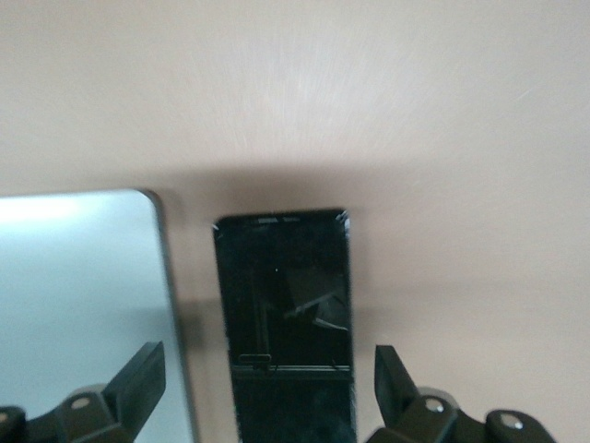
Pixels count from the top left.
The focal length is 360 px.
So how far away from us is pixel <325, 369> in this picture? In cm, please.
About 20.5 centimetres
What's the z-distance of the phone near <283, 314> from the camera? In cm, please.
About 19.8 centimetres
I need to know if pixel <251, 380> is closer than 9 centimetres to the camera.
No
